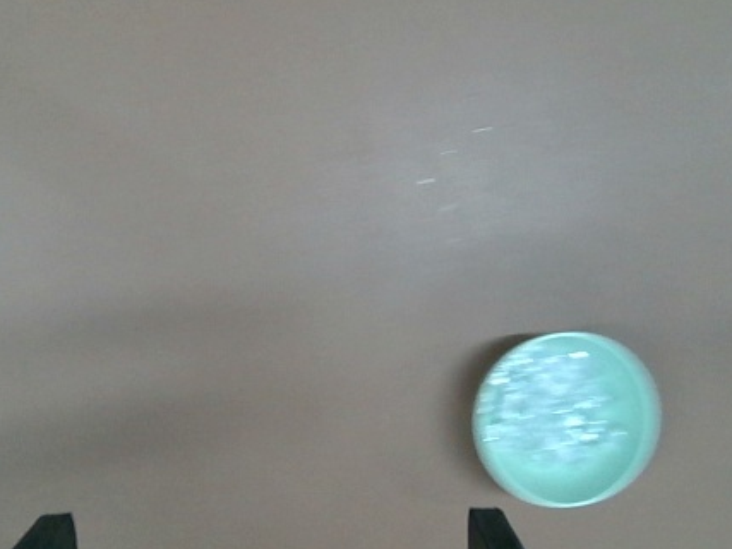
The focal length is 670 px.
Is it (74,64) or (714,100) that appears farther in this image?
(714,100)

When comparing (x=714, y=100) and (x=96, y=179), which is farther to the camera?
(x=714, y=100)

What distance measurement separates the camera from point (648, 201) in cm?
56.3

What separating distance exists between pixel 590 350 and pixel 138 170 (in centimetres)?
39.1

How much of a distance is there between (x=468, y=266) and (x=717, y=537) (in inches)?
12.46

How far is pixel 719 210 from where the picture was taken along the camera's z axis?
0.57 metres

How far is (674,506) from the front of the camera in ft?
1.89

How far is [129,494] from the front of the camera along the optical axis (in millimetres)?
540

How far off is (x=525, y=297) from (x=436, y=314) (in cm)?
7.5

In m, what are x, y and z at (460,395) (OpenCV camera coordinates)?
(0.077, 0.100, 0.557)

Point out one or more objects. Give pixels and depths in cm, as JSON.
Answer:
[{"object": "bowl", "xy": [570, 419], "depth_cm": 54.5}]

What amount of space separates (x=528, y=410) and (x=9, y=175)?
1.516 feet

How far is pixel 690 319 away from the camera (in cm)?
57.0

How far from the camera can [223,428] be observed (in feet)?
1.78

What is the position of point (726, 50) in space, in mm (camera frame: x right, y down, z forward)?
(293, -183, 562)

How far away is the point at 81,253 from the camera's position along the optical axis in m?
0.53

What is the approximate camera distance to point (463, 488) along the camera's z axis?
22.11 inches
